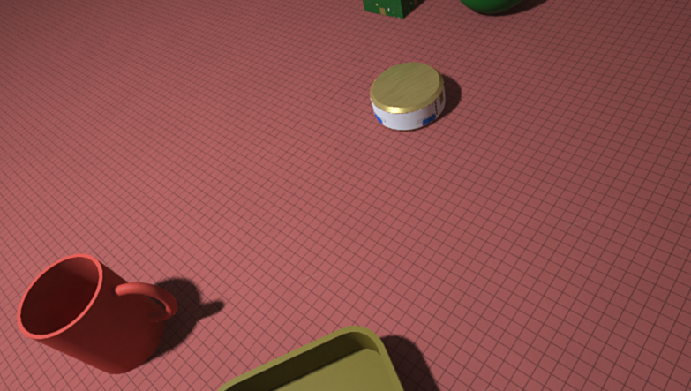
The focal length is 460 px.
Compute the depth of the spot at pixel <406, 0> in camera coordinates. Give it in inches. 25.8
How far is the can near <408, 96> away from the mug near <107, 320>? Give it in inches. 14.4
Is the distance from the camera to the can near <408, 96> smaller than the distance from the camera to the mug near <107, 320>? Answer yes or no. no
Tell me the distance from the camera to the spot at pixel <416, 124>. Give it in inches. 20.4
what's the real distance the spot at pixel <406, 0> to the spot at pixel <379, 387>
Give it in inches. 20.4
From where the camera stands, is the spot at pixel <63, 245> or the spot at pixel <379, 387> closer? spot at pixel <379, 387>
